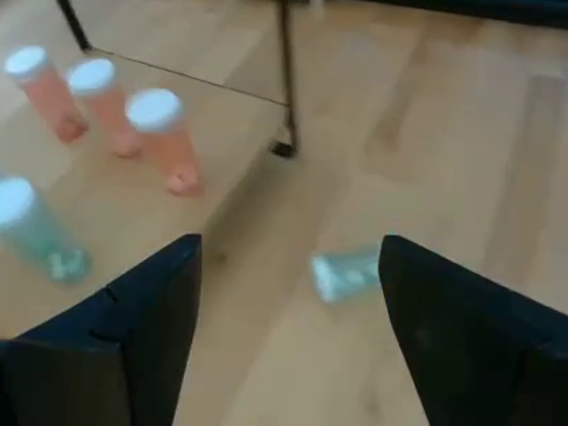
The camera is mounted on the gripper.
With depth held fixed, what translation aligns the gripper with the white cap at (154, 108) in mm? A rough figure will do. Tell me briefly. -> Jog 58 millimeters left and 16 millimeters up.
Gripper needs to face the small bottle at (30, 70). What's the shift across and up/down in mm? A rough figure will do. Tell me briefly. -> Shift it 143 millimeters left and 30 millimeters up.
How far away does the white cap at (154, 108) sit from the point where this was shot in mm? A rough figure will do. Tell me briefly. -> Somewhere near 220 millimeters.
